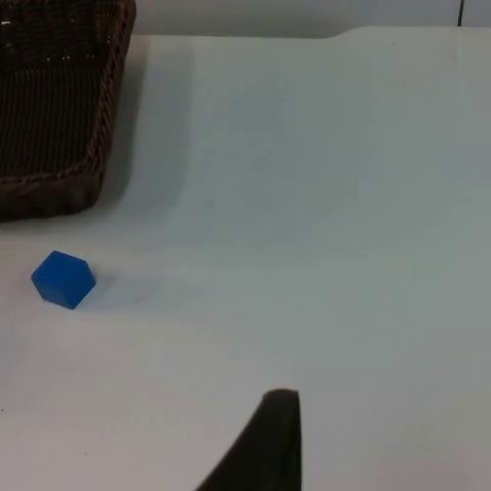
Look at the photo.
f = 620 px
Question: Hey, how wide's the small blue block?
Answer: 41 mm

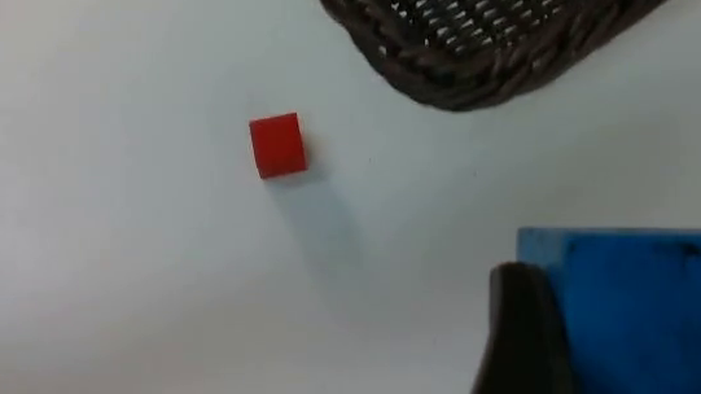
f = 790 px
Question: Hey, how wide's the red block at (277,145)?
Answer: 30 mm

